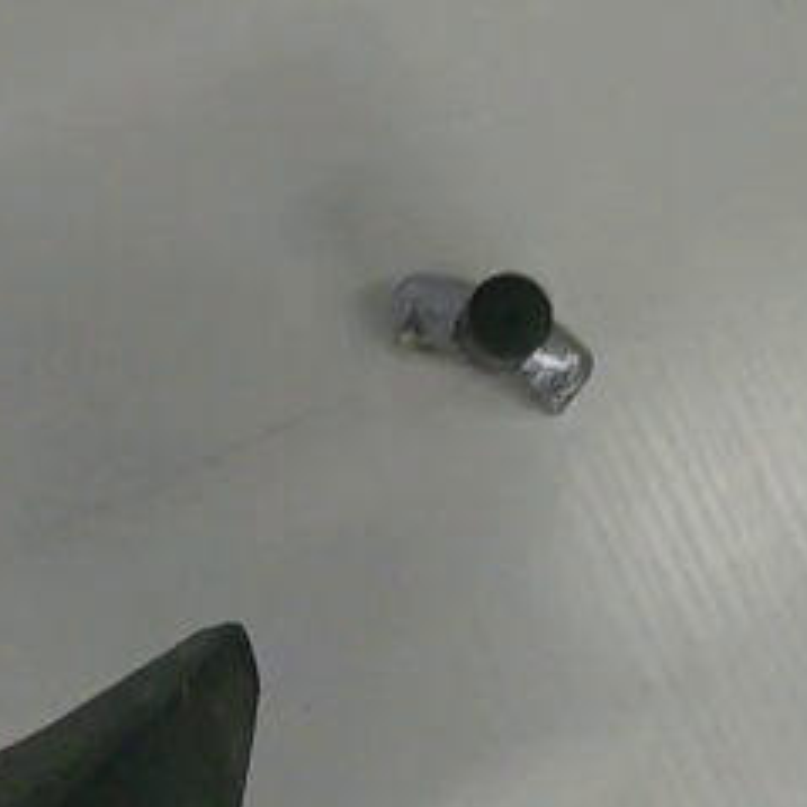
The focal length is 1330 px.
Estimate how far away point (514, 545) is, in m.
0.286
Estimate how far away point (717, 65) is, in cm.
28.5
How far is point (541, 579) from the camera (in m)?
0.287
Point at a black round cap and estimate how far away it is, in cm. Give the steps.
Location: (511, 312)
Opposite edges: (467, 319), (552, 319)
Size in the image = 552 - 467 = 85 px
True size ≈ 1.5 cm
Depth = focal length × true size / size in the image = 1330 × 1.5 / 85 = 23.5 cm
